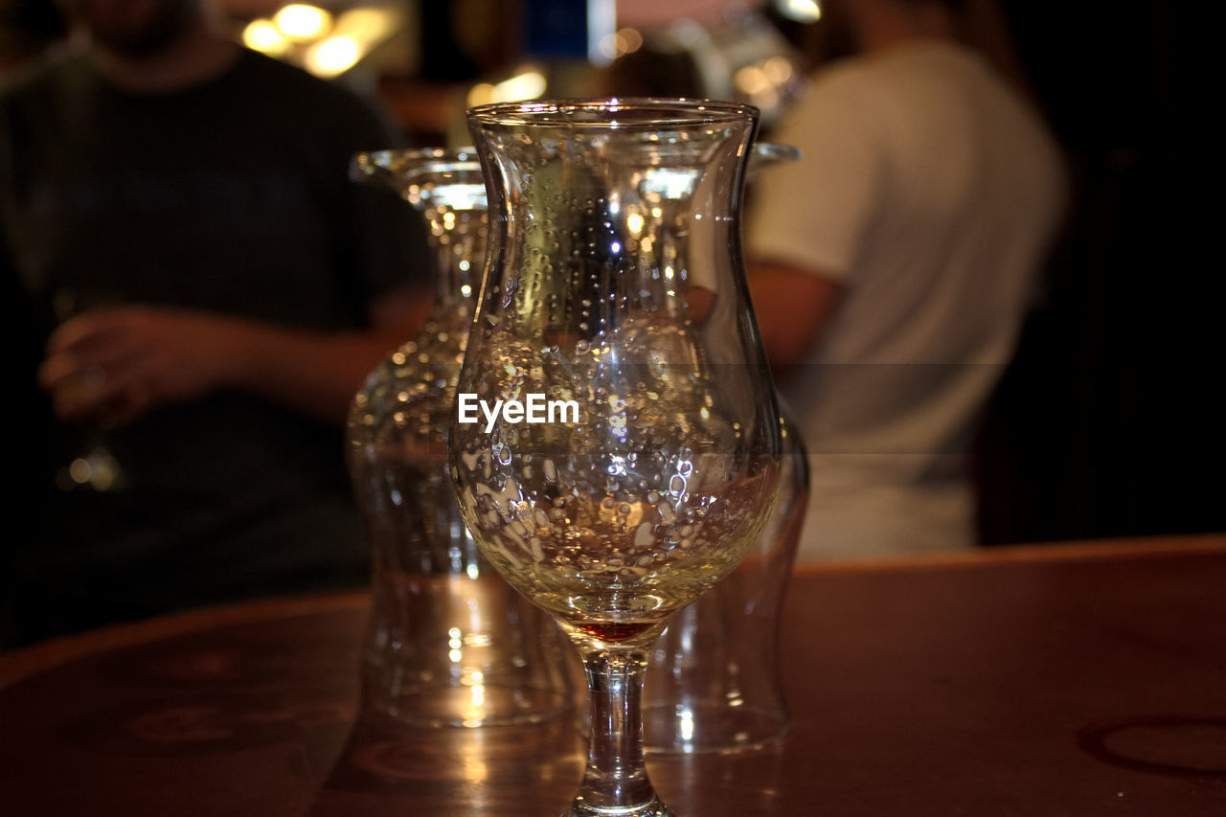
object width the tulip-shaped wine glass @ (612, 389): 0.07 meters
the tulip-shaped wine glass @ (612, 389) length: 0.17 meters
